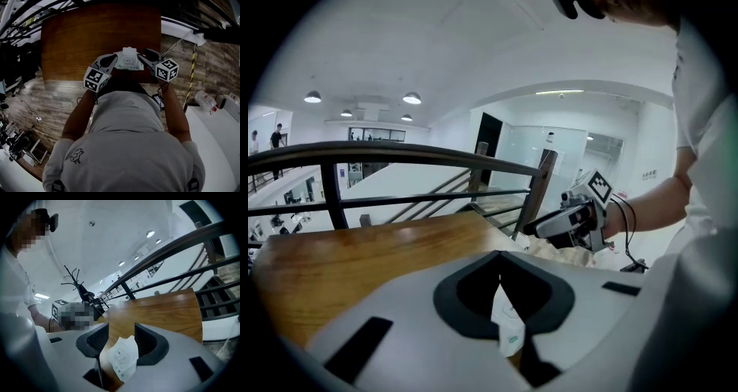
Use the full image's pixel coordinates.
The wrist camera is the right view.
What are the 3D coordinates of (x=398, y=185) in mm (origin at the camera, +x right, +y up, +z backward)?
(-1514, 151, -1493)

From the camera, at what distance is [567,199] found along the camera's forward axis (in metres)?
0.243

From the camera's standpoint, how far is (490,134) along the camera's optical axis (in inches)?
143.74

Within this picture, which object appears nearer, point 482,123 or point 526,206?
point 526,206

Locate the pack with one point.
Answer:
(508, 326)

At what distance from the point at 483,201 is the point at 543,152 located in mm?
1894

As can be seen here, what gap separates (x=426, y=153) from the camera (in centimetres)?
41.5

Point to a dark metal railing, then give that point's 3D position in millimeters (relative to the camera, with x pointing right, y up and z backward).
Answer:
[401,153], at (-352, 154, -350)

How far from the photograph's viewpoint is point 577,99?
2.192 meters

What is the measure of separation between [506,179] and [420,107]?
4.867 meters

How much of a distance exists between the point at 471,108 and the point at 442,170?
187.2cm

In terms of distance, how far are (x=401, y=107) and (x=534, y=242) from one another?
6686 millimetres

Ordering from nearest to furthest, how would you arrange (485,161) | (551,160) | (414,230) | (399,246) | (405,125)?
(399,246), (414,230), (485,161), (551,160), (405,125)

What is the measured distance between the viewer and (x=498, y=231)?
0.493 metres

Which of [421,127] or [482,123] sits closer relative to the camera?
[482,123]

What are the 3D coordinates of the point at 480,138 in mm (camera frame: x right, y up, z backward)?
(-487, 1813, -3480)

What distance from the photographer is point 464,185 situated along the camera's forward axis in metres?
2.354

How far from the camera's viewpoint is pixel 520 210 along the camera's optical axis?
2736 millimetres

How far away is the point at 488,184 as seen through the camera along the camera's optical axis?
434.4 cm
